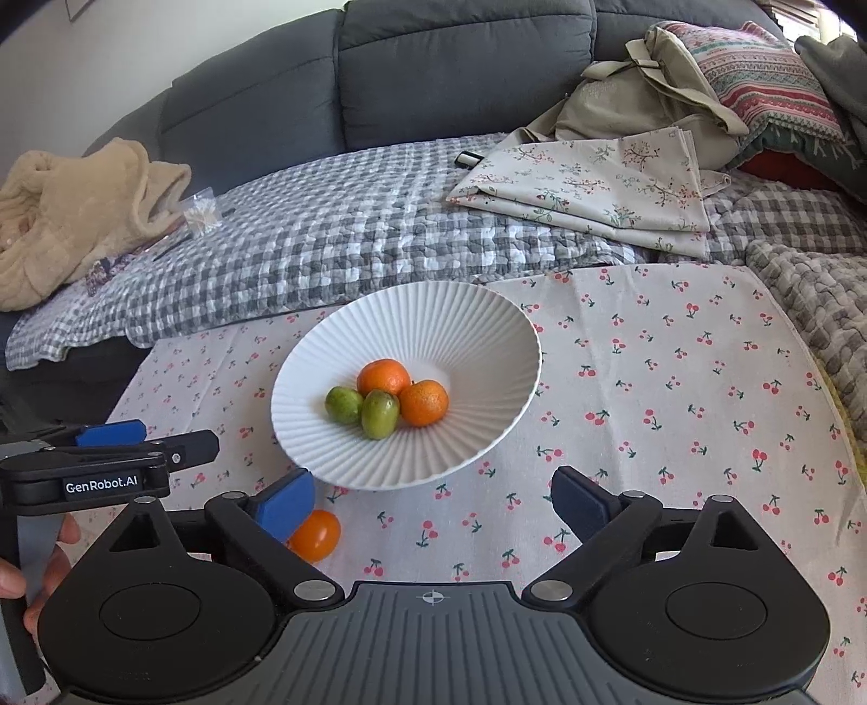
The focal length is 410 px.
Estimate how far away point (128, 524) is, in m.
0.066
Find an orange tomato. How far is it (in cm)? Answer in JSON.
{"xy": [386, 375], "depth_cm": 30.4}
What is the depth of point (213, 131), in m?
0.807
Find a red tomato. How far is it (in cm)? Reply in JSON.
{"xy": [314, 539], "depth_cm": 23.9}
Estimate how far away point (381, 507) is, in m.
0.271
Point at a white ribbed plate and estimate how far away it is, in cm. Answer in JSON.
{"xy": [461, 336], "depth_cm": 34.5}
